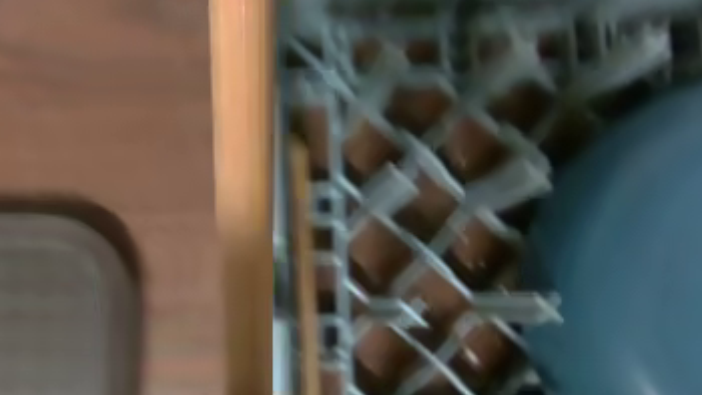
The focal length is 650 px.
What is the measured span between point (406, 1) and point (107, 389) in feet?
0.838

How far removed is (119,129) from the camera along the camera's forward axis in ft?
1.143

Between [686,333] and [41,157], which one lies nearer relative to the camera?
[686,333]

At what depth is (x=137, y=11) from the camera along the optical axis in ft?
1.182

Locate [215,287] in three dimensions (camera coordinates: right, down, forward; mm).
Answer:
(-73, 48, 342)

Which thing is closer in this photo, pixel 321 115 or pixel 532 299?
pixel 532 299

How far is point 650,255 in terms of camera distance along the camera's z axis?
27.3cm

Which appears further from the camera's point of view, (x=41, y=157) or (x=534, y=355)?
(x=41, y=157)

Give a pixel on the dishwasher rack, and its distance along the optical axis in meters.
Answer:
(400, 197), 0.358 meters

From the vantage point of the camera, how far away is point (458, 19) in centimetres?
36.7

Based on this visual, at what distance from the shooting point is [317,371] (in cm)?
32.5

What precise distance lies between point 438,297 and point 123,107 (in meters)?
0.201

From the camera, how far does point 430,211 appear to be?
36.3cm

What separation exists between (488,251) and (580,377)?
0.303 feet

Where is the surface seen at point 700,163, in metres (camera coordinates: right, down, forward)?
(0.132, -0.012, 0.277)

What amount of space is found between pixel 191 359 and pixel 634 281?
0.685 ft

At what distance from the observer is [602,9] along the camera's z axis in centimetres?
36.8

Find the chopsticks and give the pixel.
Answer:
[241, 139]

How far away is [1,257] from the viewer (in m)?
0.323
